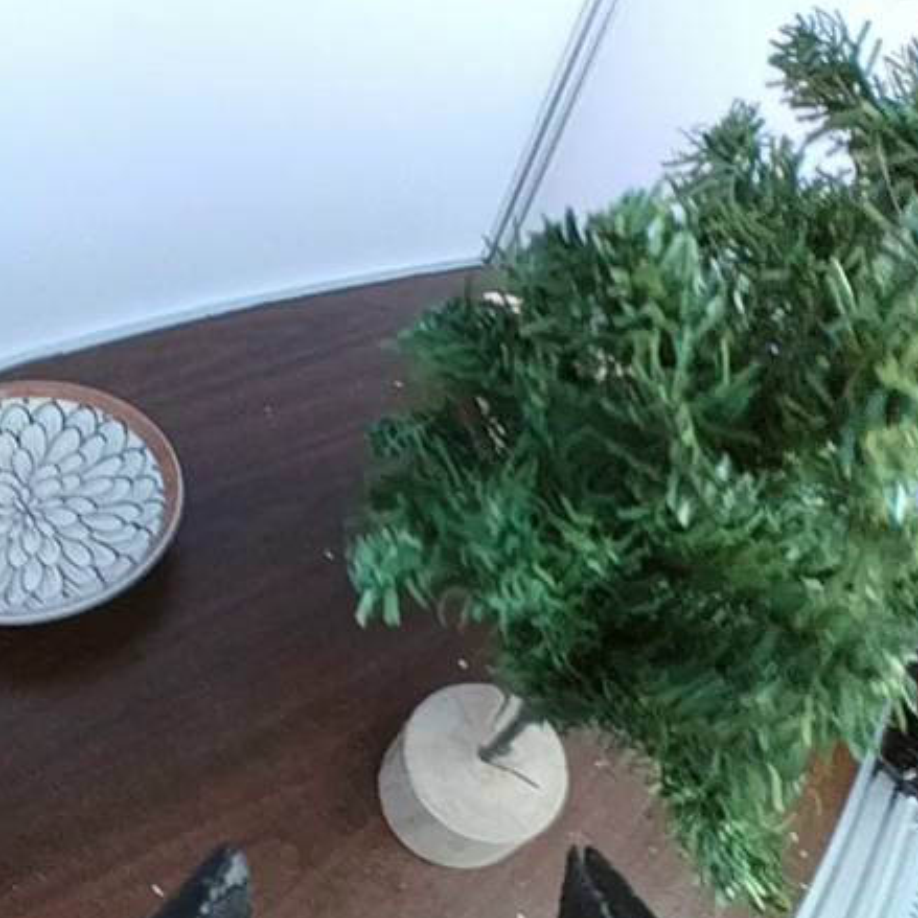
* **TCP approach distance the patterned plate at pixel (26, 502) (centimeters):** 32.2
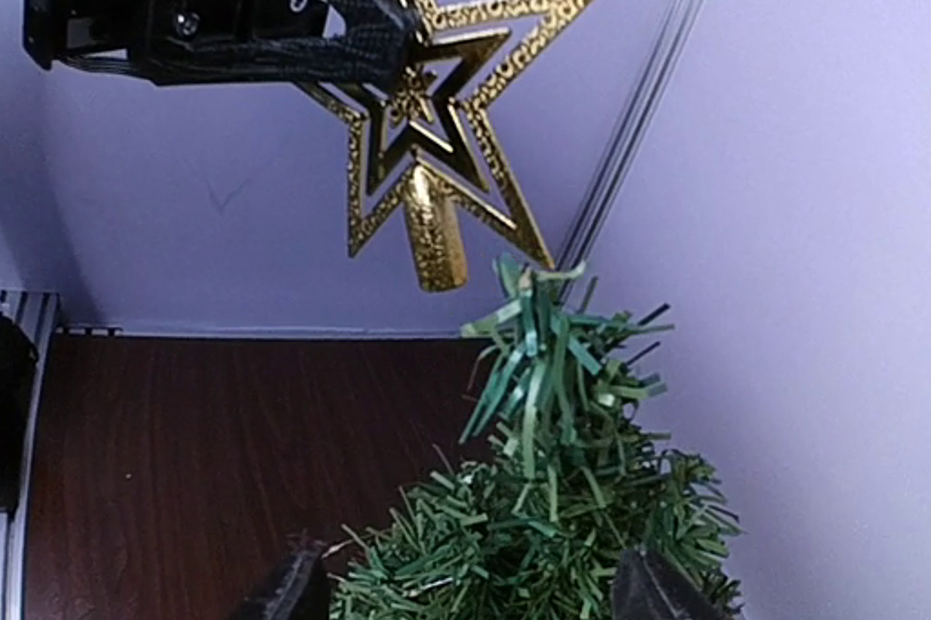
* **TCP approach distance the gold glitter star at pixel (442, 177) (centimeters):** 6.7
